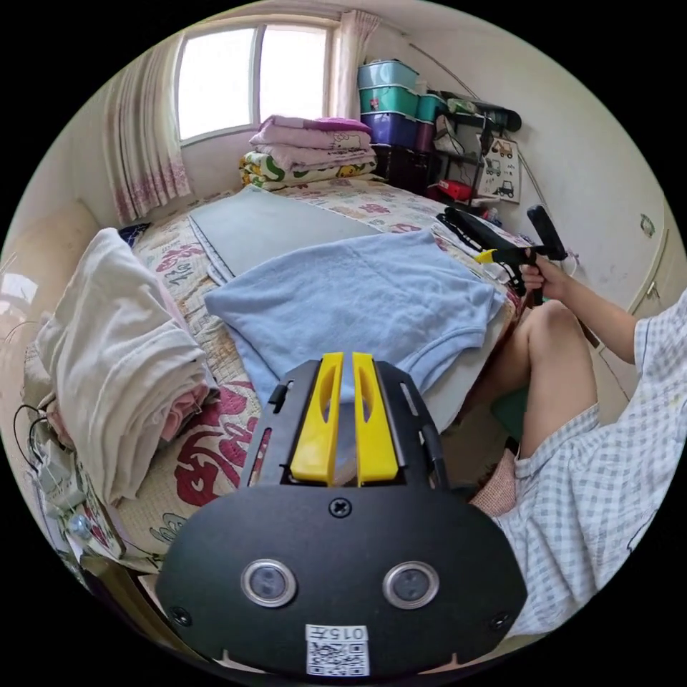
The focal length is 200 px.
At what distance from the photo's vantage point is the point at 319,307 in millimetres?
357

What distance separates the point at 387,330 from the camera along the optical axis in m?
0.319

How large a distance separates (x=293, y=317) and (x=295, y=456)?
1.010 feet

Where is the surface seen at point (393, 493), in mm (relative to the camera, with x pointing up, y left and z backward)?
(-41, -14, -49)

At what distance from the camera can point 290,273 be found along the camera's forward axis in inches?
15.36

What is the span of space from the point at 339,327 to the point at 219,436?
24.9 cm

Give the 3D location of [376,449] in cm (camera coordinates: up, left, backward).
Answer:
(-3.6, -1.1, -6.9)

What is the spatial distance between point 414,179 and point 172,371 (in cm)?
248.9

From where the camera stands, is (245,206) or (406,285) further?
(245,206)

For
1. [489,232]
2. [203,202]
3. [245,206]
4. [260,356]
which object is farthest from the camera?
[203,202]

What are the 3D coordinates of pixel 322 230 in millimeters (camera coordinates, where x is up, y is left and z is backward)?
(395, 75, -595)

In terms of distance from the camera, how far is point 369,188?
3.749 feet

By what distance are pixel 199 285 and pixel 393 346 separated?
537mm

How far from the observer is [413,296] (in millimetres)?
368

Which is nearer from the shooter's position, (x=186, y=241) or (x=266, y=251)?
(x=266, y=251)

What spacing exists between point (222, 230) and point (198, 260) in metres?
0.202

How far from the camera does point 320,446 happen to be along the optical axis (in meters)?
0.070

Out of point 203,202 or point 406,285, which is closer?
point 406,285

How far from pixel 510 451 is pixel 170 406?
71.1 centimetres

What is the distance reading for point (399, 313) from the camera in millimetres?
338

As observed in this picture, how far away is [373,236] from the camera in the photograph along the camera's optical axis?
496 mm

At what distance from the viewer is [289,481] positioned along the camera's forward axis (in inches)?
2.38

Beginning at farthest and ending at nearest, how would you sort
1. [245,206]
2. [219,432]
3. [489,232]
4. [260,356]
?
[245,206]
[489,232]
[260,356]
[219,432]
